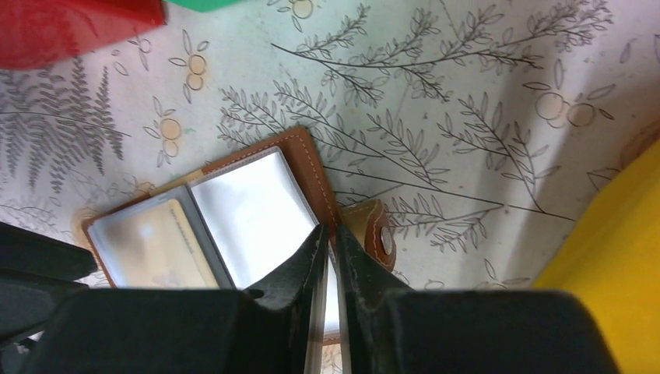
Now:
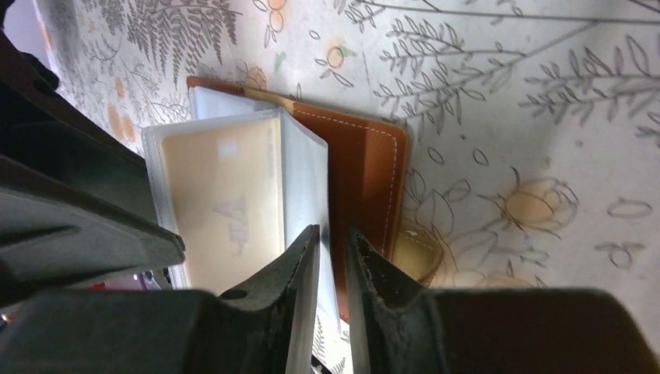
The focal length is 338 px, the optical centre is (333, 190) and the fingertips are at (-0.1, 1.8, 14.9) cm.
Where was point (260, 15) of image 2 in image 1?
[152, 141]
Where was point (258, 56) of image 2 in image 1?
[150, 173]
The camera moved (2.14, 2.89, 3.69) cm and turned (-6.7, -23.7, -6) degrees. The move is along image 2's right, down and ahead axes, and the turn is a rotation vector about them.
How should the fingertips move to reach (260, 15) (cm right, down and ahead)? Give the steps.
Match in image 1: (152, 141)
Lens distortion: small
With the camera's turn undone = (152, 141) rotated by (6.7, 23.7, 6) degrees = (312, 97)
Parallax in y = 97 - 15 = 82 px
Pixels from centre = 97 - 190 = -93 px
Depth = (focal length × move down - pixels from centre × move ahead) / parallax = (338 × 2.89 - (-93) × 3.69) / 82 = (976.82 - (-343.17)) / 82 = 1319.99 / 82 = 16.1 cm
Right of the camera = (x - centre x) × depth / focal length = (260 - 333) × 16.1 / 338 = -3.5 cm
Down from the camera = (y - centre y) × depth / focal length = (15 - 190) × 16.1 / 338 = -8.3 cm
From the fingertips = (right, down, depth) - fingertips = (-3.5, -8.3, 16.1) - (-0.1, 1.8, 14.9) = (-3.4, -10.1, 1.2) cm
Between the fingers? no
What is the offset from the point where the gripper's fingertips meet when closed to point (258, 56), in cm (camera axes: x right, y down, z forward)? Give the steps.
Match in image 1: (150, 173)
Lens distortion: small
With the camera's turn undone = (150, 173) rotated by (6.7, 23.7, 6) degrees = (308, 127)
Parallax in y = 127 - 56 = 71 px
Pixels from centre = 127 - 190 = -63 px
Depth = (focal length × move down - pixels from centre × move ahead) / parallax = (338 × 2.89 - (-63) × 3.69) / 71 = (976.82 - (-232.47)) / 71 = 1209.29 / 71 = 17.0 cm
Right of the camera = (x - centre x) × depth / focal length = (258 - 333) × 17.0 / 338 = -3.8 cm
Down from the camera = (y - centre y) × depth / focal length = (56 - 190) × 17.0 / 338 = -6.7 cm
From the fingertips = (right, down, depth) - fingertips = (-3.8, -6.7, 17.0) - (-0.1, 1.8, 14.9) = (-3.7, -8.5, 2.1) cm
Between the fingers? no
